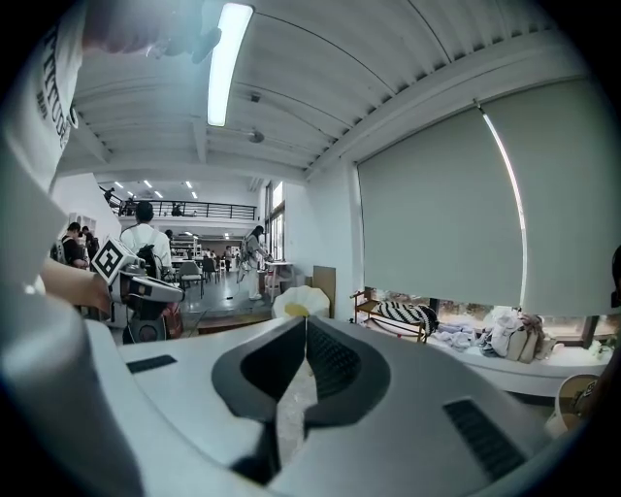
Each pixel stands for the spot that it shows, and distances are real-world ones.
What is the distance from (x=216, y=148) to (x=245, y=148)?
0.455 metres

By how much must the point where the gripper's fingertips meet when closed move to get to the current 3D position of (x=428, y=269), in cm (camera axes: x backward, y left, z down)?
(-113.1, -119.6, 16.3)

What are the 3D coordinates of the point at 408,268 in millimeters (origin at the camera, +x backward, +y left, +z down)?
(-1432, -1075, 225)

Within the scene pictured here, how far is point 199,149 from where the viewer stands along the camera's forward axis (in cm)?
157.3

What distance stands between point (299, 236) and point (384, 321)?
2.380 meters

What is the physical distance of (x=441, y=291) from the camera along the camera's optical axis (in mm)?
1100

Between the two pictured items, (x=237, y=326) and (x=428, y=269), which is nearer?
(x=428, y=269)

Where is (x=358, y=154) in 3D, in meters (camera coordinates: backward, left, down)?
(-1.896, -0.716, -1.365)

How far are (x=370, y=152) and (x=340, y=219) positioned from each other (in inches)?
42.25

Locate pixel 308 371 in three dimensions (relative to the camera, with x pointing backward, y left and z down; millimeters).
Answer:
(-1287, 17, 1302)

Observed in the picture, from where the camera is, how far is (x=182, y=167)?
5.931ft

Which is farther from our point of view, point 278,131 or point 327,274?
point 327,274

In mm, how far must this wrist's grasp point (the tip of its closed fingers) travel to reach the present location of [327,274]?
2307

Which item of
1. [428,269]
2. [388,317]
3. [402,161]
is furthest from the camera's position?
[402,161]

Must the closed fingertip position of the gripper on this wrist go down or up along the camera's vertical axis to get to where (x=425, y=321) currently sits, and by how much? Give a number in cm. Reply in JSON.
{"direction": "down", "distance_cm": 51.4}

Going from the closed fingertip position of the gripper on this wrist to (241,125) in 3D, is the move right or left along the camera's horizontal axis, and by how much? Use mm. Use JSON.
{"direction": "left", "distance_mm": 899}

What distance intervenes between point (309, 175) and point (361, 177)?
1116mm

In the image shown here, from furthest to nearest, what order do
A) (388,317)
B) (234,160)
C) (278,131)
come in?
(234,160), (278,131), (388,317)

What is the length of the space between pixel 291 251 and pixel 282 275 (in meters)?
0.871

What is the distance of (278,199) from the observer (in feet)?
17.601

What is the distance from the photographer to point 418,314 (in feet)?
3.065

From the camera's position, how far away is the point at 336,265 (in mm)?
2196

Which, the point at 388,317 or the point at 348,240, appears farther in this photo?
the point at 348,240

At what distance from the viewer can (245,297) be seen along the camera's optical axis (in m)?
2.943

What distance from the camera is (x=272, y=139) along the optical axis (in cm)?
185.1

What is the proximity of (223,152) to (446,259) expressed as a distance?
10.919 feet

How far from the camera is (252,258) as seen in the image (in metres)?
2.816
